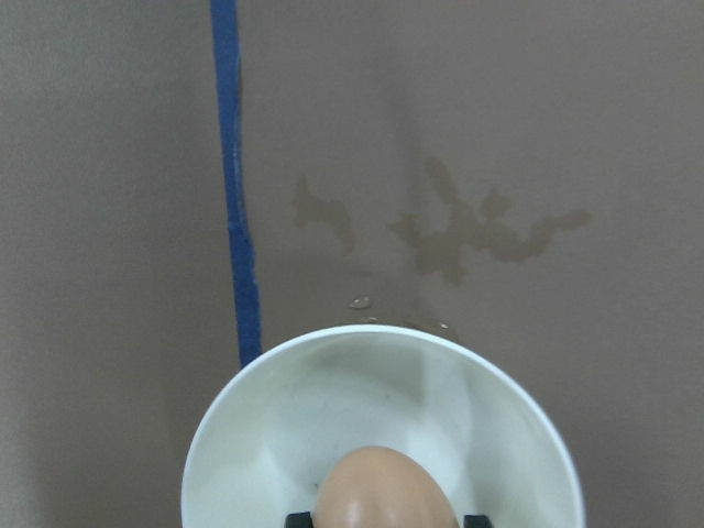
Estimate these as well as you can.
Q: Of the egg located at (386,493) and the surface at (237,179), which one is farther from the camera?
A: the surface at (237,179)
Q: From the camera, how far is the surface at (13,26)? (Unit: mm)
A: approx. 202 millimeters
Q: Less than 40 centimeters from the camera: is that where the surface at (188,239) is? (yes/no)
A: yes
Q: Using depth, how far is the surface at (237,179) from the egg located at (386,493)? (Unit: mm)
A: approx. 123 millimeters
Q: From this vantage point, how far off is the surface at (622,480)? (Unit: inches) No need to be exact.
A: approx. 7 inches
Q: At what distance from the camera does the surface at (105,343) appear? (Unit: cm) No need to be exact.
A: approx. 21 centimeters
